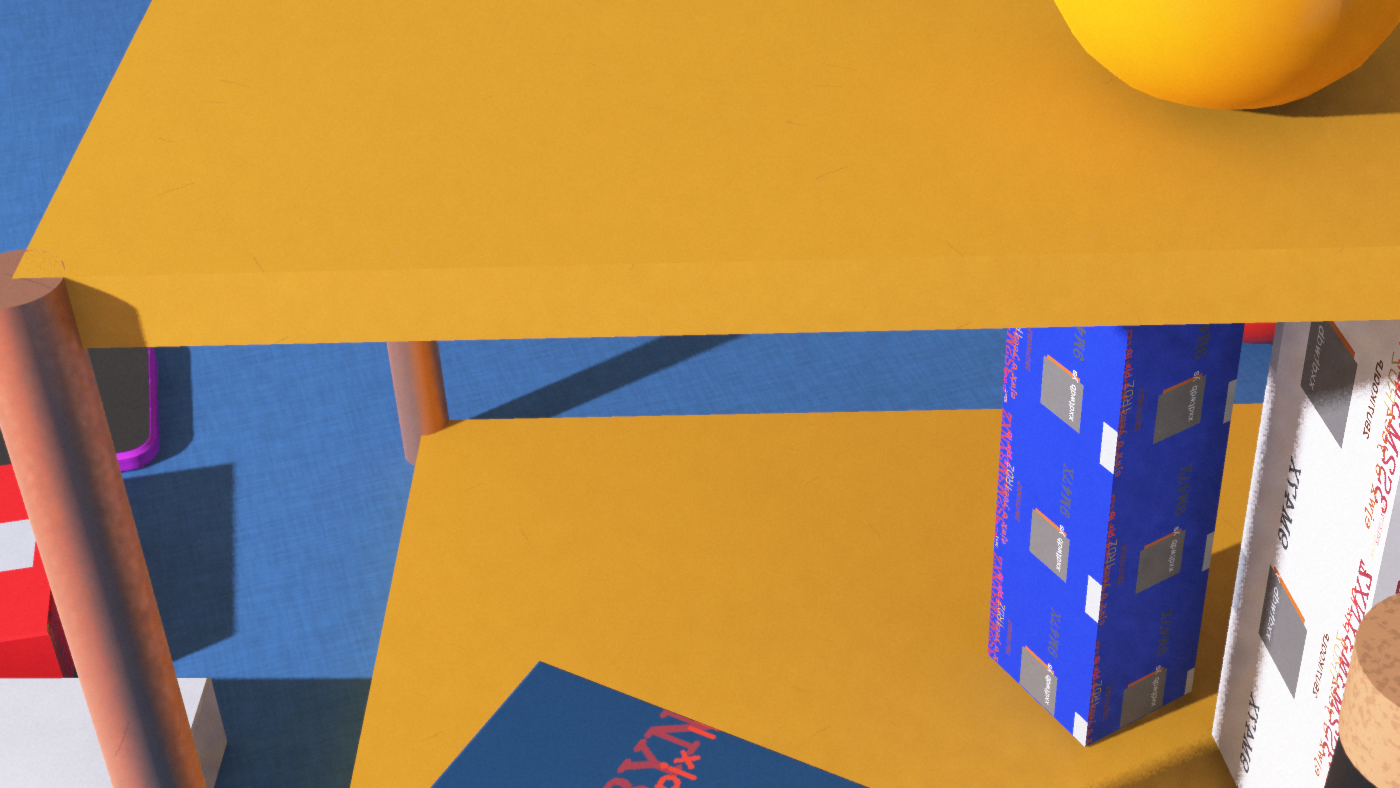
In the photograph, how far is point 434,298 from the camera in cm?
33.2

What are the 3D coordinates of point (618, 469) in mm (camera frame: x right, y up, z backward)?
(-27, -25, -685)

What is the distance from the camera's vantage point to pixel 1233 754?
1.849 ft

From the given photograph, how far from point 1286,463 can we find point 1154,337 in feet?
0.145

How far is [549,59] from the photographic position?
383 millimetres

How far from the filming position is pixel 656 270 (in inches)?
12.92

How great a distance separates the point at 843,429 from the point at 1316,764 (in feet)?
0.760

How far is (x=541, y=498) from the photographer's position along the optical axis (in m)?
0.674

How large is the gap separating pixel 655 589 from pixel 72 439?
0.312 meters

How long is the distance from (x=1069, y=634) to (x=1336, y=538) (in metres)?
0.105

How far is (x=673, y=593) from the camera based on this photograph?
63.6 cm

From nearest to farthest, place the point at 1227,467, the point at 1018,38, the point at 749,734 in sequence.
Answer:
the point at 1018,38
the point at 749,734
the point at 1227,467

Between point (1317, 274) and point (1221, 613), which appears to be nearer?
point (1317, 274)

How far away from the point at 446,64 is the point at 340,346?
400mm

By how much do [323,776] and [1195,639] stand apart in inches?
9.93

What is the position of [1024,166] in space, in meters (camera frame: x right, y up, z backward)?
(0.054, 0.038, -0.346)

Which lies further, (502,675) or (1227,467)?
(1227,467)

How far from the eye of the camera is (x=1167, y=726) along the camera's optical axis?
58.4 centimetres

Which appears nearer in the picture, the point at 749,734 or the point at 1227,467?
the point at 749,734

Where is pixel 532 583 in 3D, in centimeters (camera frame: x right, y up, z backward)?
(-5.2, -5.9, -64.2)

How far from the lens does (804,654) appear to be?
612mm

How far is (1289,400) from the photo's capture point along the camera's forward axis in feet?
1.614

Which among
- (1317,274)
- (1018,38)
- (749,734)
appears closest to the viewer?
(1317,274)
